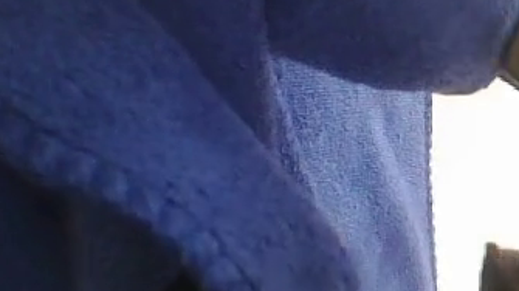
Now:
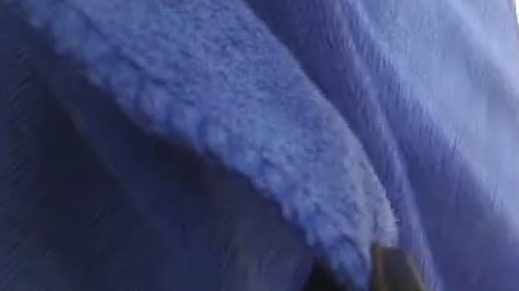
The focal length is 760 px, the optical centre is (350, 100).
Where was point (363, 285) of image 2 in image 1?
on the gripper
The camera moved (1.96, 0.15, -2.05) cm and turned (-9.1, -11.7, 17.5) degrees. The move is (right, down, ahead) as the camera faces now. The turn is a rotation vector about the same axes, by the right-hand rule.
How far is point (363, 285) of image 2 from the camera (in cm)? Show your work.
Same point in image 1: it moves with the camera, so can't triangulate
Estimated depth ≈ 10.0 cm
